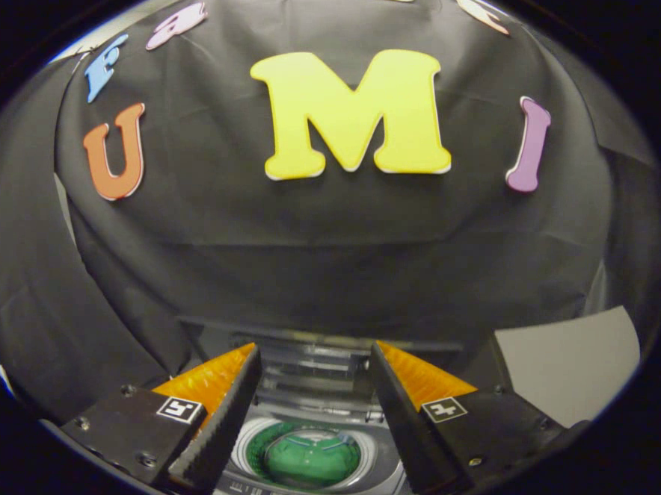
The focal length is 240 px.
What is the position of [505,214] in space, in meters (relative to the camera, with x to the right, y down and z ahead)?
(0.403, -0.089, 0.441)

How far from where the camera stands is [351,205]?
1.533 feet

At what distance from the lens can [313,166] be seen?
42.7 cm

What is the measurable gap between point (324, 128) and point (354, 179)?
0.409 ft

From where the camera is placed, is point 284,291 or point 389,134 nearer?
point 389,134

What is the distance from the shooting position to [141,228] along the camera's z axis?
521mm

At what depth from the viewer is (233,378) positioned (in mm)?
96

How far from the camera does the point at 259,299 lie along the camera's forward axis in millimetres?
612

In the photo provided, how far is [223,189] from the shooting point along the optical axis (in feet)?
1.515

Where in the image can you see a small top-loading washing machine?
(312, 418)

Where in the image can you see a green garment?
(312, 458)

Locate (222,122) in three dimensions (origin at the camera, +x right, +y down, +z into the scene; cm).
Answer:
(-21.0, -29.0, 38.1)

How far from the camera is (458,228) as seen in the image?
473 millimetres

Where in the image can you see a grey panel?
(570, 362)

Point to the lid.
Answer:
(315, 366)

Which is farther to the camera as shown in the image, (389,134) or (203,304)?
(203,304)

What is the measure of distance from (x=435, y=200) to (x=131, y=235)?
815mm

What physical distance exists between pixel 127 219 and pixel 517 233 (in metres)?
1.050

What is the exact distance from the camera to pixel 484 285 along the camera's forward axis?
535mm

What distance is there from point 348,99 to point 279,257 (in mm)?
411
